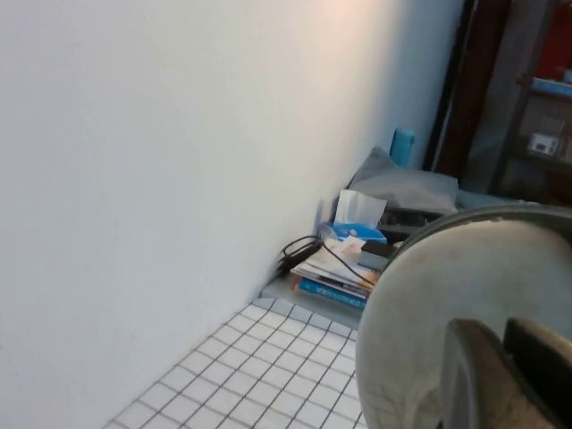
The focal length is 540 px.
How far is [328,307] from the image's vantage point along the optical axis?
1.157 m

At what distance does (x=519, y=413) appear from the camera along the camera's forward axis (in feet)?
0.247

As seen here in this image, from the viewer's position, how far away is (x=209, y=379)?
34.46 inches

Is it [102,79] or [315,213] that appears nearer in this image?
[102,79]

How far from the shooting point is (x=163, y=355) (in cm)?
85.0

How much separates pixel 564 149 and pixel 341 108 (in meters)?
1.851

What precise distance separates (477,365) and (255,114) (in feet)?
2.838

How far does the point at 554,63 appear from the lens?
8.626 feet

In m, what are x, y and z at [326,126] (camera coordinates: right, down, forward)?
(0.105, -0.229, 1.295)

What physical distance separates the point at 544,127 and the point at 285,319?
222.2cm

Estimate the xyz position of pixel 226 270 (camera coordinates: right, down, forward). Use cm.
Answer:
(-10.3, 8.9, 98.7)

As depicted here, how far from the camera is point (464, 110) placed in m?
3.035

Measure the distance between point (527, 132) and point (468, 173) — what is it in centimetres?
41.3

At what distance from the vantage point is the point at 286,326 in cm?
106.0

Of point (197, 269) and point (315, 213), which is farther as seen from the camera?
point (315, 213)

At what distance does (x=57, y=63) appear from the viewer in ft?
1.658

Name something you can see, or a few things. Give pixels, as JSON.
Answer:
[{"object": "lid", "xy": [447, 269]}]

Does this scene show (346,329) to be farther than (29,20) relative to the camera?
Yes
